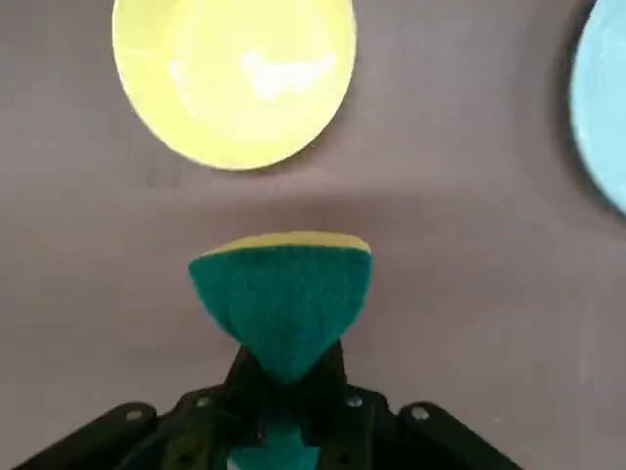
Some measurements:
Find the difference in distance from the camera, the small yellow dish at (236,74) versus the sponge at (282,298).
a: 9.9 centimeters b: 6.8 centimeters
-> a
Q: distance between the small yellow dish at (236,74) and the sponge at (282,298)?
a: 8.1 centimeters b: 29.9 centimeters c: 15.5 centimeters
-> c
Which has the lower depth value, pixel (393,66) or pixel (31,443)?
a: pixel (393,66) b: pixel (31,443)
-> a
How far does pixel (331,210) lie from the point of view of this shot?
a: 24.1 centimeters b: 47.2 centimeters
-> a
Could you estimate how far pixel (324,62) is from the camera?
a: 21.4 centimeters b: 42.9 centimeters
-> a
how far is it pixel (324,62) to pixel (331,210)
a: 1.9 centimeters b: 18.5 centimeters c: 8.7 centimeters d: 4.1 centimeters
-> c
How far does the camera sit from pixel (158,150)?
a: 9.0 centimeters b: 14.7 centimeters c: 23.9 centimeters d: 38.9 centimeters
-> c
